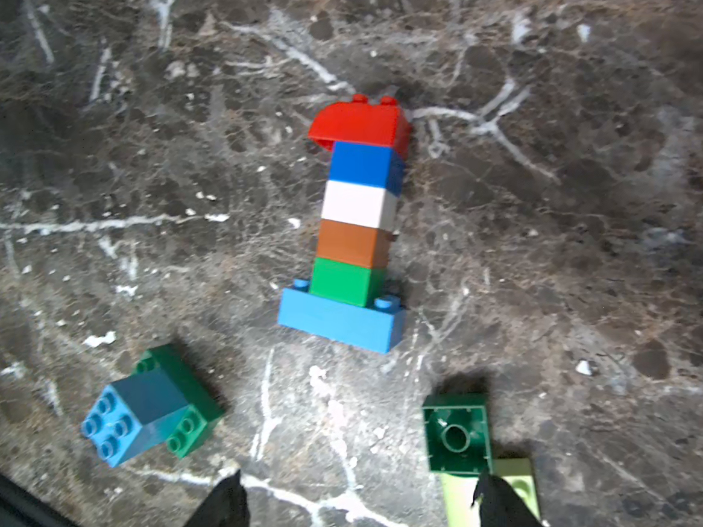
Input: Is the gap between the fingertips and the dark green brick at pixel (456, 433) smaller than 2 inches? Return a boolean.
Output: False
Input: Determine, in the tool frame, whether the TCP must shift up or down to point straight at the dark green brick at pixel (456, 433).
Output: Down
